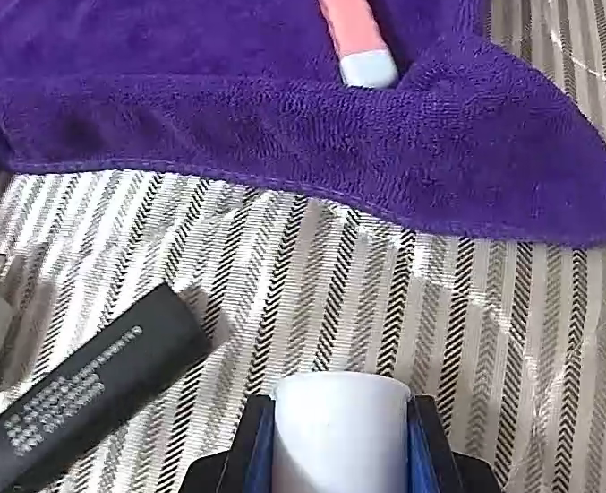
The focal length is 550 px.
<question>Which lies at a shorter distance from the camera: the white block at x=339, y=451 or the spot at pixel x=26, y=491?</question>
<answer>The white block at x=339, y=451.</answer>
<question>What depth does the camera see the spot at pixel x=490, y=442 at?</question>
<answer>4.6 inches.</answer>
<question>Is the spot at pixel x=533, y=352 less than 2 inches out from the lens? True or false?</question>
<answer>False.</answer>
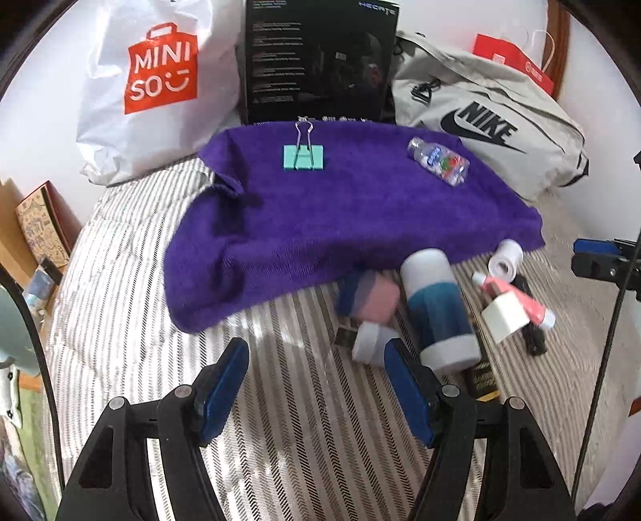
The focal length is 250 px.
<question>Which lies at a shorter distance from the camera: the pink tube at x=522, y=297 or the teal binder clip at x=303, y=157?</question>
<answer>The pink tube.</answer>
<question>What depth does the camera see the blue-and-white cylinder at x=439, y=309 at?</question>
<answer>4.8 inches.</answer>
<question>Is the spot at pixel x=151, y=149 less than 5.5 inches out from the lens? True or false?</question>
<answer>False.</answer>
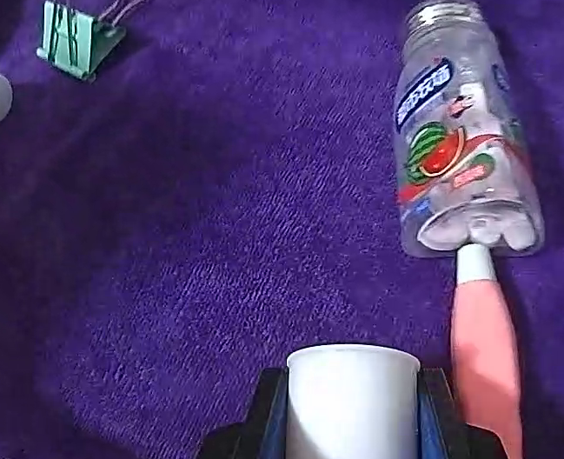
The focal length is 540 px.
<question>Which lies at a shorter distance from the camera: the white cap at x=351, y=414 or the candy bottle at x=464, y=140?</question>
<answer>The white cap.</answer>
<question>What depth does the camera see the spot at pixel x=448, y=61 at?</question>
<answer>5.3 inches.</answer>
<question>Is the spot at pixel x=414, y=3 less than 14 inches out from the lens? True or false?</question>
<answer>True.</answer>
